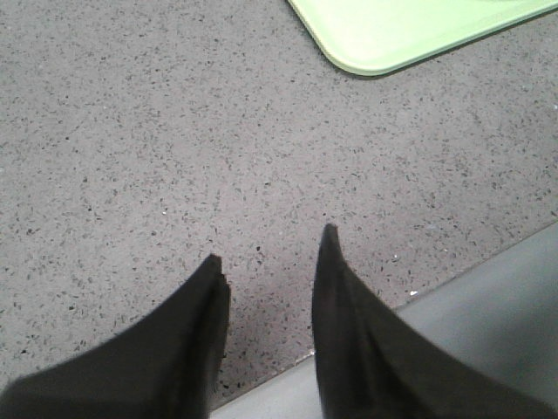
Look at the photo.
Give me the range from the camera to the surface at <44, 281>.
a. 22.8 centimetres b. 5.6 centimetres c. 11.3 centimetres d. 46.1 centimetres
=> a
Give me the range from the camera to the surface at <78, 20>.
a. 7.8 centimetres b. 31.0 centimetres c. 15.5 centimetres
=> b
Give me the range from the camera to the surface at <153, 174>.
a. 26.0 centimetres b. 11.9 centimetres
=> a
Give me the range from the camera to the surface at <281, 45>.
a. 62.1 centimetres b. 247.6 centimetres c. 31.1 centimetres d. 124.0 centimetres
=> c
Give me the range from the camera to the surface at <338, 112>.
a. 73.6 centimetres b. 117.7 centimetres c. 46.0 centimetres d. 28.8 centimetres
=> d
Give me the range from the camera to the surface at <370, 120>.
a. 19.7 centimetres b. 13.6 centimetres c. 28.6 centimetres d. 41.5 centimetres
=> c
